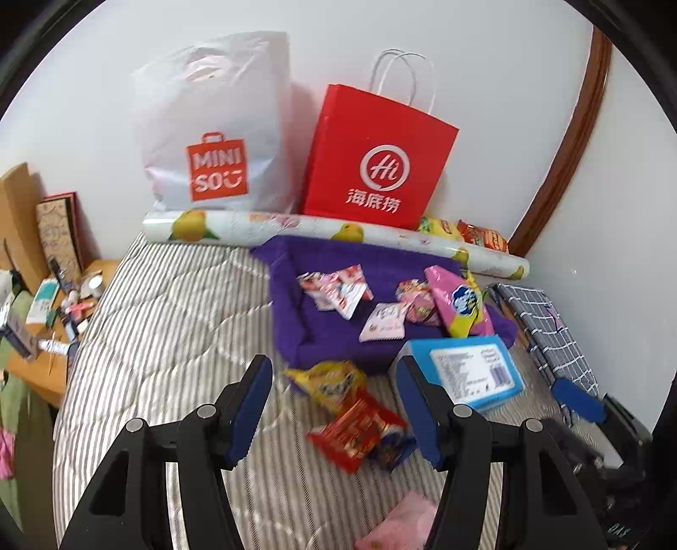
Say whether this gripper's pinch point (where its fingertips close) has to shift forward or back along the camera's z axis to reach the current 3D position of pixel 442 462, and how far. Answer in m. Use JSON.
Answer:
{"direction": "back", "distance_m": 0.071}

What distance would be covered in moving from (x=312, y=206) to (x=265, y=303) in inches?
7.89

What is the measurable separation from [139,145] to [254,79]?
20.1 cm

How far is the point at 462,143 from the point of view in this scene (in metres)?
0.464

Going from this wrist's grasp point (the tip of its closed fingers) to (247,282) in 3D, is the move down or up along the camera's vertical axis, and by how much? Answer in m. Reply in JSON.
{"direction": "up", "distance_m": 0.050}

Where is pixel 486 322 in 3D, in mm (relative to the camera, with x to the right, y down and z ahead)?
(211, 40, 314)

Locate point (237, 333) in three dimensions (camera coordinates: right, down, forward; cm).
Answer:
(-10.8, 4.4, 27.6)

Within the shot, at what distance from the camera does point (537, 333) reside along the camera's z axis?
0.368 meters

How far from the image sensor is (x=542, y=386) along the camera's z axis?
0.326 metres

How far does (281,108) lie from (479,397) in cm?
42.1

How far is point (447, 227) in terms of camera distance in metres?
0.558

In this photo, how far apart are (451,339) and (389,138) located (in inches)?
12.20

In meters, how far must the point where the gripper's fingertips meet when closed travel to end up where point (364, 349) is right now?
0.133

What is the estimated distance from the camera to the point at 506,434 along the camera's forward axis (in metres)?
0.062

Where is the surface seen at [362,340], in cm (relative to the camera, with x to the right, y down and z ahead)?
(3.4, 5.5, 30.4)

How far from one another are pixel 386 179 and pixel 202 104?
1.021 feet

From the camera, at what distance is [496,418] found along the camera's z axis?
26.3cm

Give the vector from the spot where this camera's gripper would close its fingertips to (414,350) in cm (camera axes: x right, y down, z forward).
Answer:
(7.9, 2.1, 11.4)

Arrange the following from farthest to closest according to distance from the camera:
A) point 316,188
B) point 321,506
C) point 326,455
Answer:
point 316,188
point 326,455
point 321,506

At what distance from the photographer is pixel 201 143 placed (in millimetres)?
281

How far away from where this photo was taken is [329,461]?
197mm

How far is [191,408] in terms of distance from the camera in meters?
0.197

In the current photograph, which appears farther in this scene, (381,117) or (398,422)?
(381,117)

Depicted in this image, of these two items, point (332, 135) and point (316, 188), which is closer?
point (332, 135)

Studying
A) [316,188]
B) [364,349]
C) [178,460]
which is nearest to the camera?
[178,460]

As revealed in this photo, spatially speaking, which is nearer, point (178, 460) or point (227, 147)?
point (178, 460)

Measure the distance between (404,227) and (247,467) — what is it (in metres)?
0.462
